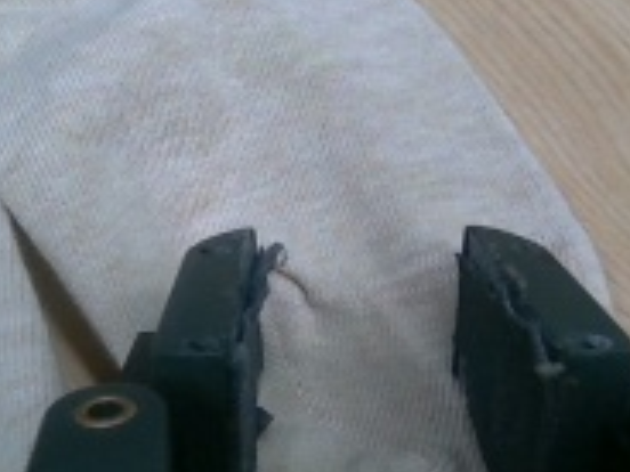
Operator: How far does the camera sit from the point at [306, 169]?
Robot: about 106 millimeters
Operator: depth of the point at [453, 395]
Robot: about 90 millimeters
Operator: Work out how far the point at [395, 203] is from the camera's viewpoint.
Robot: about 101 millimeters
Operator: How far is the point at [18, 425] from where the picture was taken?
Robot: about 89 millimeters
